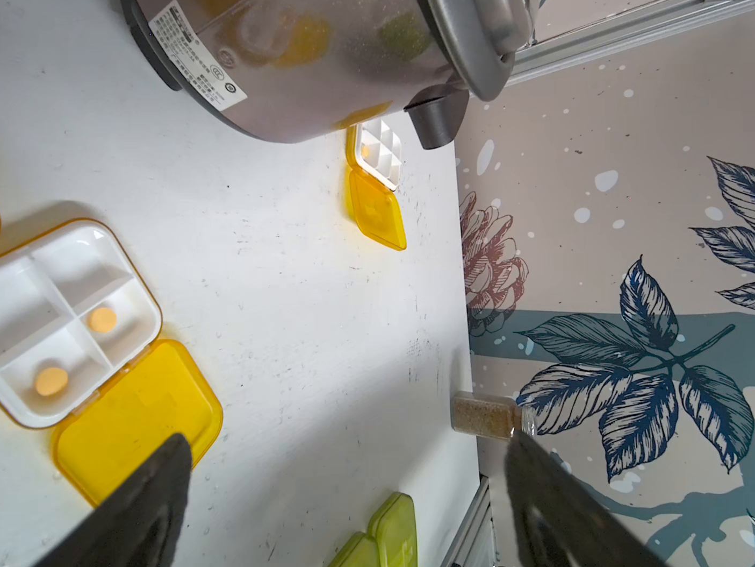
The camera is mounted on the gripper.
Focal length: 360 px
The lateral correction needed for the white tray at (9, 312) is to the left.
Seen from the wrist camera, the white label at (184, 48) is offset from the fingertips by 0.08 meters left.
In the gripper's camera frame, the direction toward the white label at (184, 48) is up.
